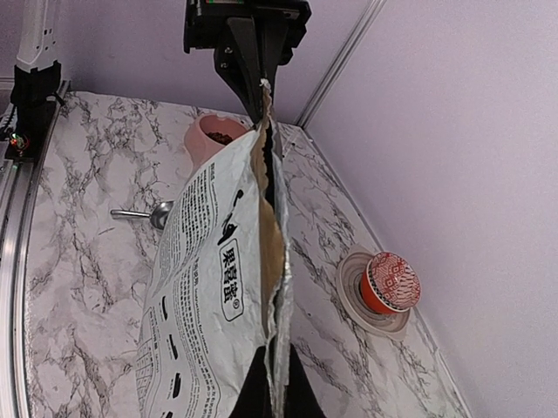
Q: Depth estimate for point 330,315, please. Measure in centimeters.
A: Close to 48.9 centimeters.
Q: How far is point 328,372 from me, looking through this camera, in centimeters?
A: I'd estimate 40.9 centimeters.
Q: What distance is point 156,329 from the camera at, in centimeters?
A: Approximately 20.7 centimeters.
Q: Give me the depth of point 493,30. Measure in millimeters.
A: About 459 millimeters.
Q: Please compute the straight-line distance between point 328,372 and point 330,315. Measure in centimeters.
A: Around 10.5 centimeters.
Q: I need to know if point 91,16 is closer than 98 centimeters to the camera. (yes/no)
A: yes
